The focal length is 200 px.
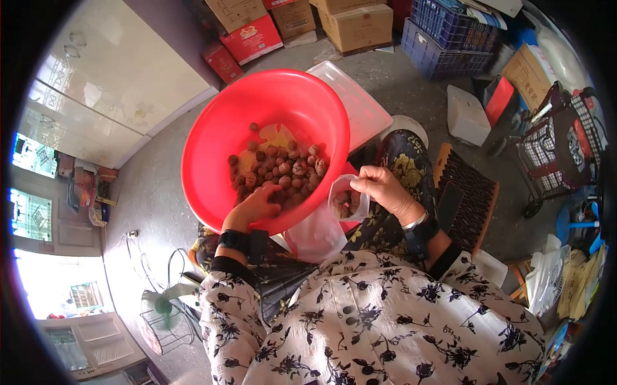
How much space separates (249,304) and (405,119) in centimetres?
88.6

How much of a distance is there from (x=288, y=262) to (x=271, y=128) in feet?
1.458

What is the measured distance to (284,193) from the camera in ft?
1.747

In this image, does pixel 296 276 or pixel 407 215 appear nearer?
pixel 407 215

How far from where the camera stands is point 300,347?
206 millimetres

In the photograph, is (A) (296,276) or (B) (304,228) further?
(B) (304,228)

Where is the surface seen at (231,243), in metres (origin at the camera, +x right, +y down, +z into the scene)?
(-0.152, 0.089, 0.341)

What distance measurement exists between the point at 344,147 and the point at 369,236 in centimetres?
20.4

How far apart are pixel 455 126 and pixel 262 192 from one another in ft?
3.034

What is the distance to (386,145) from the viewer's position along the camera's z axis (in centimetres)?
44.5

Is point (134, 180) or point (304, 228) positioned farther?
point (134, 180)

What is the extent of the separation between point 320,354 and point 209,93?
157.3 cm

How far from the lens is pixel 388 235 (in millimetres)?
410

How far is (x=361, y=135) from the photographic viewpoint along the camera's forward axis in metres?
0.594

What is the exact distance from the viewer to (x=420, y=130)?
0.733 m

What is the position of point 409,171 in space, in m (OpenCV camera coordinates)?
(0.212, -0.054, 0.400)

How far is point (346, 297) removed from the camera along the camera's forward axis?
267mm

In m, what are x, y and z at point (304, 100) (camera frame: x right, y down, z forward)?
(-0.026, -0.291, 0.556)

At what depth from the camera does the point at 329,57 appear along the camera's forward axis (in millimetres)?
1014

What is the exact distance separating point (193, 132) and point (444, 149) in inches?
32.02

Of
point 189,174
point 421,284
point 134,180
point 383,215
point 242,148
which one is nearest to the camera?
point 421,284

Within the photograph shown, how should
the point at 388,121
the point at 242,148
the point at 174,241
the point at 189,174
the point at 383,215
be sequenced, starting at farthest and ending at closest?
the point at 174,241 → the point at 242,148 → the point at 388,121 → the point at 189,174 → the point at 383,215

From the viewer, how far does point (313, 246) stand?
498 mm
